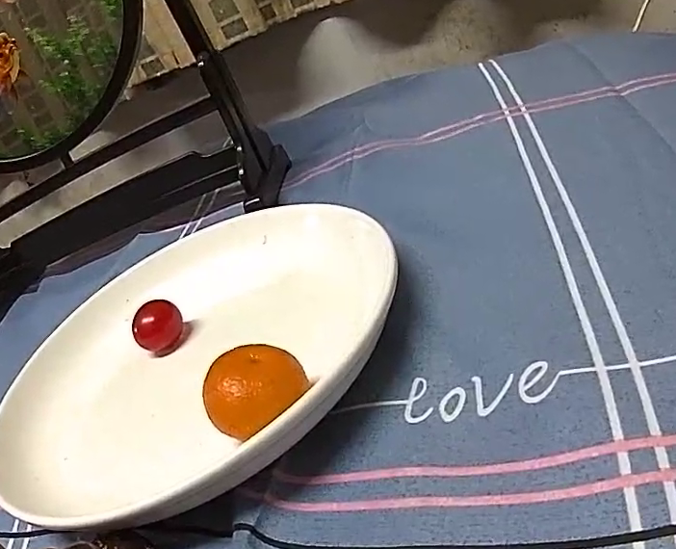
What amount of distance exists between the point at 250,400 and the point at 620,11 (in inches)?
41.81

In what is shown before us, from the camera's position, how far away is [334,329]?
29.7 cm

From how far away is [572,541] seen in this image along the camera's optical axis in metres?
0.159

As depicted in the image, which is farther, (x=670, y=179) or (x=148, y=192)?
(x=148, y=192)

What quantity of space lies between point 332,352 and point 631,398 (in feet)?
0.462

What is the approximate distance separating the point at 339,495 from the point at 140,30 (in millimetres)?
426

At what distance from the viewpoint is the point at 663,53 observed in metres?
0.456

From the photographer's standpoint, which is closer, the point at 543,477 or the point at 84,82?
the point at 543,477

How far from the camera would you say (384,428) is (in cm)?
23.6

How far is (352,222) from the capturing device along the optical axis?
344 millimetres

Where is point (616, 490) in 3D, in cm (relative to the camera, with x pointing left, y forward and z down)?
(-9.1, 16.6, 6.5)

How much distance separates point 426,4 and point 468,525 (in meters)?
1.029

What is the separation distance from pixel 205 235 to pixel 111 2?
239 millimetres

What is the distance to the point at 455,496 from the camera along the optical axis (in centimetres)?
19.4

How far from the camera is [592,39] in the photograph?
54.2 centimetres

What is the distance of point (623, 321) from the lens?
227 mm

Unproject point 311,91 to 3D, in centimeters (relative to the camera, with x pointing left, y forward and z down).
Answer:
(4.7, 113.8, -36.7)

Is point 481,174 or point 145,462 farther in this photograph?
point 481,174

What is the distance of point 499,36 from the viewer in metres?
1.020

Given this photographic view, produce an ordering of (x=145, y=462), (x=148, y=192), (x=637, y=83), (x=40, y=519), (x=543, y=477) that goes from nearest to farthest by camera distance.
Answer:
(x=543, y=477)
(x=40, y=519)
(x=145, y=462)
(x=637, y=83)
(x=148, y=192)

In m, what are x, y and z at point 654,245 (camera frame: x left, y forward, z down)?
(-0.151, 0.257, -0.021)

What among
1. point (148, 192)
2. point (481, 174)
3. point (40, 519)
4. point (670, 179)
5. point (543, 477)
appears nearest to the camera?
point (543, 477)

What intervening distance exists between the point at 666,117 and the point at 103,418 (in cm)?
41.4
